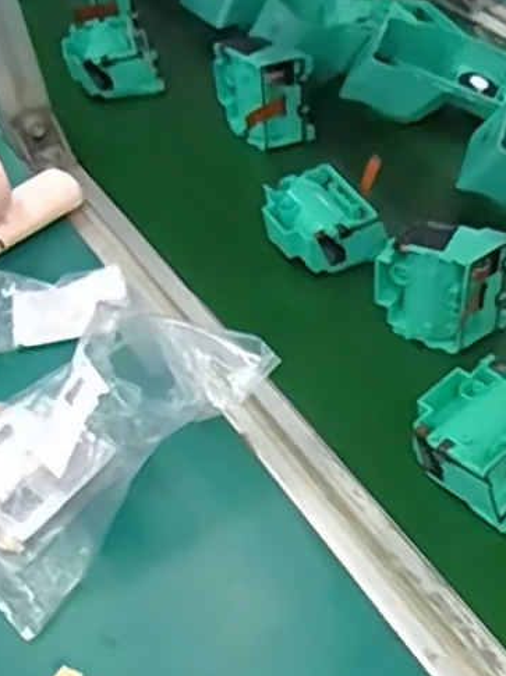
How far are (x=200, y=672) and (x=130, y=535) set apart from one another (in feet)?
0.318

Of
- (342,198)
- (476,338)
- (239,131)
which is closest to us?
(476,338)

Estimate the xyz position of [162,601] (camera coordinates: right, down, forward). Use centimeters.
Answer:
(-4.9, 14.1, 45.5)

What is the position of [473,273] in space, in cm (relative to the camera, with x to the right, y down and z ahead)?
(13.4, -3.7, 53.7)

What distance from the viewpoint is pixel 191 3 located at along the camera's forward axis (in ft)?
3.008

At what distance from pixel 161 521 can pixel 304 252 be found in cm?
23.3

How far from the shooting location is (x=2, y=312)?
2.035 ft

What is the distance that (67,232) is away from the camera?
716 millimetres

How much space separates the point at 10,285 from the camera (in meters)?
0.632

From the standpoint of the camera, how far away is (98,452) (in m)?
0.470

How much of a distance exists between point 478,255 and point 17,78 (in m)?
0.419

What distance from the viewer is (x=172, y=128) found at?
86.7 cm

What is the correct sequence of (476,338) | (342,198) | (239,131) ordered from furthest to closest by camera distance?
1. (239,131)
2. (342,198)
3. (476,338)

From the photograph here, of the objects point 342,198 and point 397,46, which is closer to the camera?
point 342,198

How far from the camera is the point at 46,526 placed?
19.39 inches

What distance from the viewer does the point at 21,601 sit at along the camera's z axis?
0.461 metres

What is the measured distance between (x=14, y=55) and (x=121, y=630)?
1.612ft

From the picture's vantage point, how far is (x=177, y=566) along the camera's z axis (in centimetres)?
47.0

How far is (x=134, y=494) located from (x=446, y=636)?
196mm

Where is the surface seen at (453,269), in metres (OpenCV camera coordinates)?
(0.122, -0.039, 0.537)

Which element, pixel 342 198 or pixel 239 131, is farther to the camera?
pixel 239 131

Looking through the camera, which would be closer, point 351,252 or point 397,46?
point 351,252

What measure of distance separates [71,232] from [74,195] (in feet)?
0.093
